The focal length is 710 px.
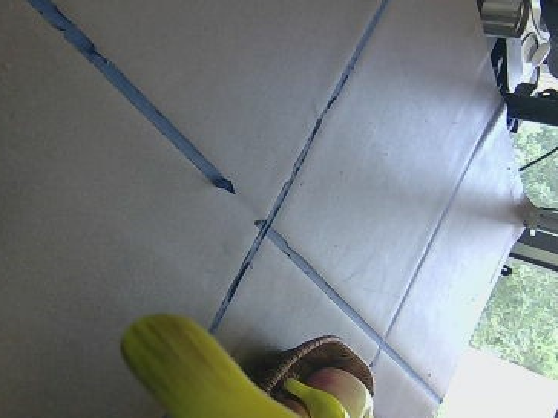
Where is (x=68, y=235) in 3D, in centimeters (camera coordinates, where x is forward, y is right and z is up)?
(44.9, -13.6, -1.7)

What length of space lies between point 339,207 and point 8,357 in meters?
0.41

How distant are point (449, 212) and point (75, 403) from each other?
68.2 cm

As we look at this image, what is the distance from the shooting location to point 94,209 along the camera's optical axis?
0.46 m

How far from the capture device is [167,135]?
0.50 meters

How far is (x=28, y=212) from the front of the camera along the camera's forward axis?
416 mm

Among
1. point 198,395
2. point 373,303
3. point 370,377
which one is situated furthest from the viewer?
point 373,303

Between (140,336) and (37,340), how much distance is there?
33.6 centimetres

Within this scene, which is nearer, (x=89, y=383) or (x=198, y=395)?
(x=198, y=395)

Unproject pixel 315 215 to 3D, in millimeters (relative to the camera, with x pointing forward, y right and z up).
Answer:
(715, 35, -6)

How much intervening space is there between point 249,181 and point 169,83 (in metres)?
0.14

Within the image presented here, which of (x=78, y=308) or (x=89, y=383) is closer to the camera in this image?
(x=78, y=308)

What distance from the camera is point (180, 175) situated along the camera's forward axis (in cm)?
52.6

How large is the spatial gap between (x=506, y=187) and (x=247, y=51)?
800 mm

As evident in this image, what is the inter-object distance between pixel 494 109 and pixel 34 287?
2.657 feet

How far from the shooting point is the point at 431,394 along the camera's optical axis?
1.24 meters

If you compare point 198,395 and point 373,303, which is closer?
point 198,395

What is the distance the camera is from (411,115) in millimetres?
839

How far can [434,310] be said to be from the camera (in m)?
1.12

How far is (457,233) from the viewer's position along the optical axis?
1099 millimetres

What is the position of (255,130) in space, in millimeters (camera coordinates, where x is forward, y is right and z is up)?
(589, -20, 64)

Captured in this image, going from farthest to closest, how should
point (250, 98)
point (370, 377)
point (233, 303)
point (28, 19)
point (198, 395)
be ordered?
1. point (370, 377)
2. point (233, 303)
3. point (250, 98)
4. point (28, 19)
5. point (198, 395)

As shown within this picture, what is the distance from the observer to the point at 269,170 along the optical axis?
62.4cm
